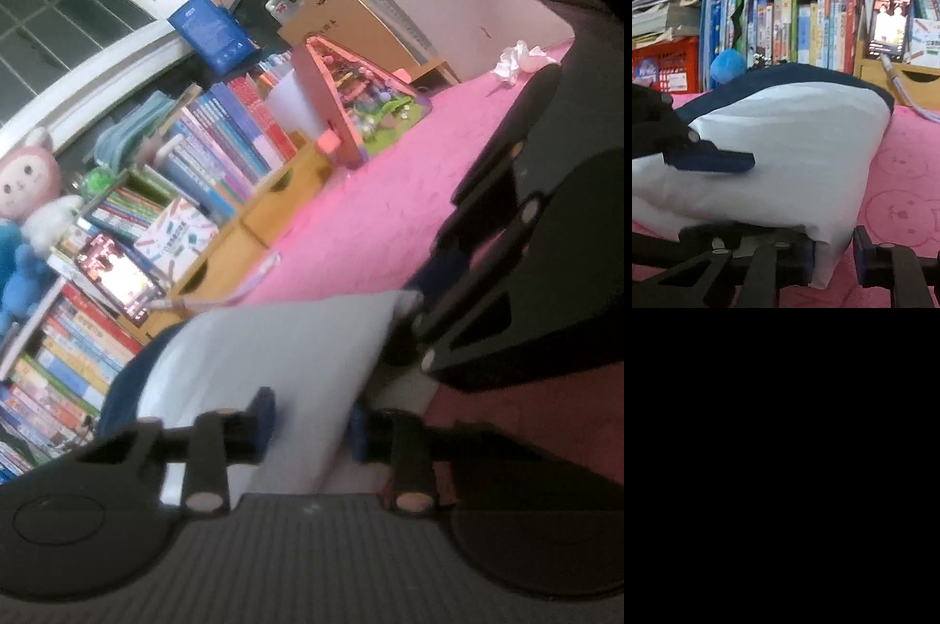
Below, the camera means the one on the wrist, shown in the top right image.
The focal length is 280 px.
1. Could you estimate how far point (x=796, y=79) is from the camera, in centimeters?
32.8 cm.
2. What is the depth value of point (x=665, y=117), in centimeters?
14.3 cm.
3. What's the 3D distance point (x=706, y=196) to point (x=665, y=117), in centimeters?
5.0 cm.
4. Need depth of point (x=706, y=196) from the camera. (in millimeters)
158 mm.
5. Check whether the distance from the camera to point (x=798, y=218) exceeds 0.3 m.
No.
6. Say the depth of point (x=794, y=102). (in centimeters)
26.3 cm.
